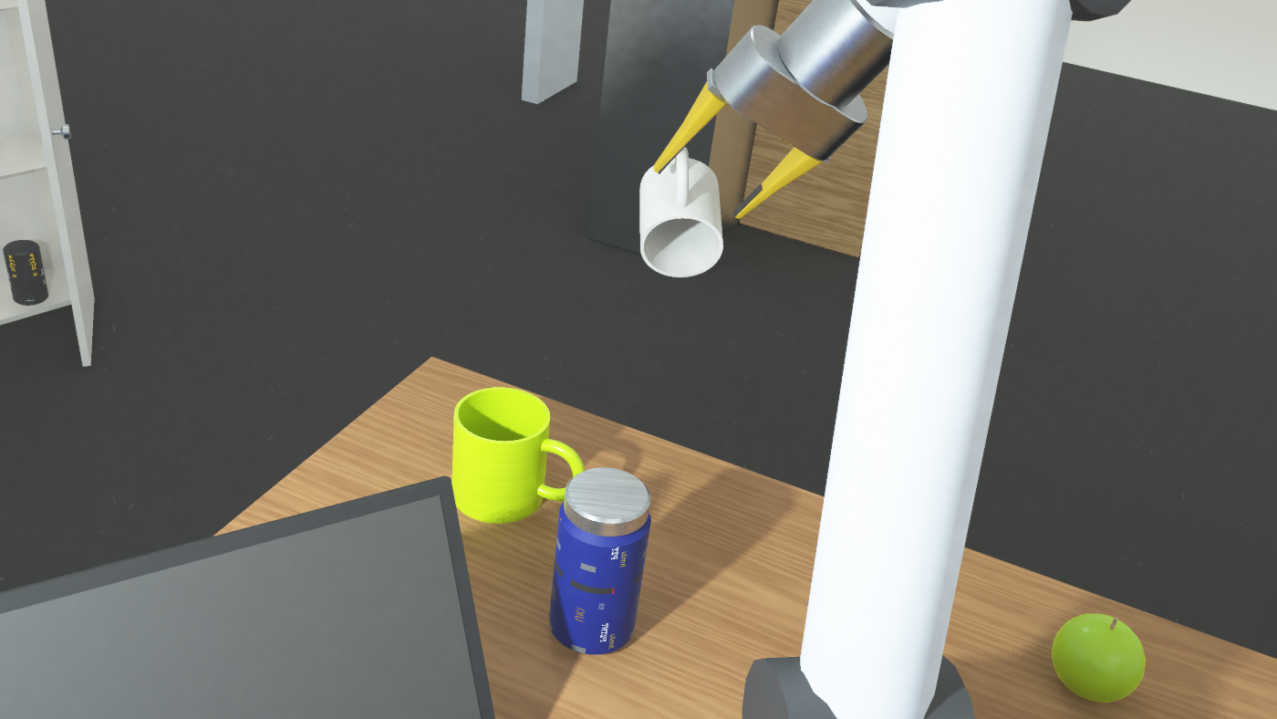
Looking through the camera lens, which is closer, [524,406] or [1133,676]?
[1133,676]

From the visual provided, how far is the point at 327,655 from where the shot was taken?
63.5cm

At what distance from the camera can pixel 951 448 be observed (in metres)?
0.510

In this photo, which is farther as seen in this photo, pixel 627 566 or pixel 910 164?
pixel 627 566

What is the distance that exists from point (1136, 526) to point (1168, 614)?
0.234 metres

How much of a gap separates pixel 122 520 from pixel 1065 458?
5.841 feet

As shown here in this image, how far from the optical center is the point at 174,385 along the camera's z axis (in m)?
2.190

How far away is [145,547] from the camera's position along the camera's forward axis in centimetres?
181.9

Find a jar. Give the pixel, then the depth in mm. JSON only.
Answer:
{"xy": [599, 560], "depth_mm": 739}

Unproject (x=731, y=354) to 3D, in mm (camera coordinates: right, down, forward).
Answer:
(205, -11, 2515)

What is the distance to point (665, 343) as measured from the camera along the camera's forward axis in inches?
99.32

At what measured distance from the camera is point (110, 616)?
58.0cm

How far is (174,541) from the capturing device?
183.8 cm

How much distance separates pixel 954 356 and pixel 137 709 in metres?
0.446

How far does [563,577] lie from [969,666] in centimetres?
30.7

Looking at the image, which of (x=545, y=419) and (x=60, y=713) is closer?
(x=60, y=713)

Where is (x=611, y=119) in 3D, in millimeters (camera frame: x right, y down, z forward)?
(-64, -575, 2720)

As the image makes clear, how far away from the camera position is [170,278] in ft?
8.258
